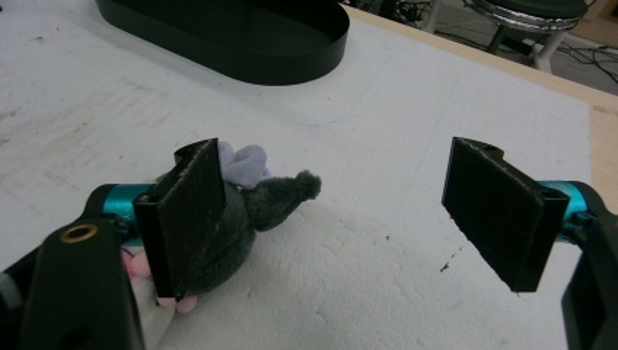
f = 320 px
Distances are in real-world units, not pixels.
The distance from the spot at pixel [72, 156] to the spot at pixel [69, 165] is 0.8 cm.
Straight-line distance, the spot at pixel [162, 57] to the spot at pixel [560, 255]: 35.5 cm.
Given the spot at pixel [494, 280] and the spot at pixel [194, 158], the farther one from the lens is the spot at pixel [494, 280].
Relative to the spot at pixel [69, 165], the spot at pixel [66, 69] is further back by 6.5 cm.
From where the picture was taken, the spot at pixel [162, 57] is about 30.1 cm away.
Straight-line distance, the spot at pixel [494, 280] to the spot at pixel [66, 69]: 36.9 cm.
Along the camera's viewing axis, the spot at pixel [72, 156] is 21.6 cm out.
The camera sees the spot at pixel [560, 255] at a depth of 19.9 cm.
